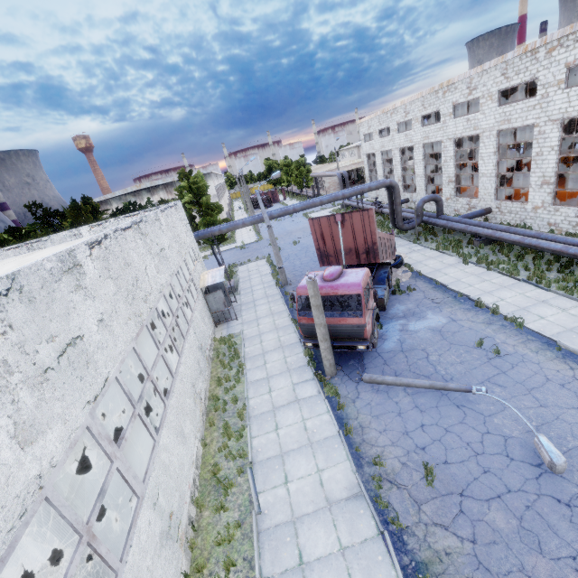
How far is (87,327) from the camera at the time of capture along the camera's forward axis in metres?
6.19

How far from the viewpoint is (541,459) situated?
7.59 m

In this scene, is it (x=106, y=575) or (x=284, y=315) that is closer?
(x=106, y=575)

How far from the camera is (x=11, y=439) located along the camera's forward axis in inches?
154

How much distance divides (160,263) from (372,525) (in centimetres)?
1131

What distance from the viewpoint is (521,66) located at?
18281mm

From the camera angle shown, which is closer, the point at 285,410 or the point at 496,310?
the point at 285,410

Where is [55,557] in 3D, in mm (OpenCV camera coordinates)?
(-6652, 7655, 8234)

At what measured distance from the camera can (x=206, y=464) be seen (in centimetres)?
989

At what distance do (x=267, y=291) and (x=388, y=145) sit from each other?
1025 inches

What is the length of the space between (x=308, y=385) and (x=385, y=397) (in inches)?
122

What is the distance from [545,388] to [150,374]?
12.4 m

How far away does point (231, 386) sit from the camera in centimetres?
1307

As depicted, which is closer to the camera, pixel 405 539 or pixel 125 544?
pixel 125 544

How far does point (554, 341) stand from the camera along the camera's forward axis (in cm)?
1102

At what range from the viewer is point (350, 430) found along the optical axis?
30.8 feet

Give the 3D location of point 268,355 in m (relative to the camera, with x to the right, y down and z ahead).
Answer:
(-1.04, 3.39, 14.76)

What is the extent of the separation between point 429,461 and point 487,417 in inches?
97.1

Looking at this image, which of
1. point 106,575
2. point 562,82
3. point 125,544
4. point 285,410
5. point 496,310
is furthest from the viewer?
point 562,82

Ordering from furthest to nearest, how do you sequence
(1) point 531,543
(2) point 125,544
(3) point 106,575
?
1. (3) point 106,575
2. (1) point 531,543
3. (2) point 125,544

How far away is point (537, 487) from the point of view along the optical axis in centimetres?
706

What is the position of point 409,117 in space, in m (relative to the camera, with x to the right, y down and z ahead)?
(12.59, -17.88, 30.19)

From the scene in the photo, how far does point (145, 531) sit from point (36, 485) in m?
3.12
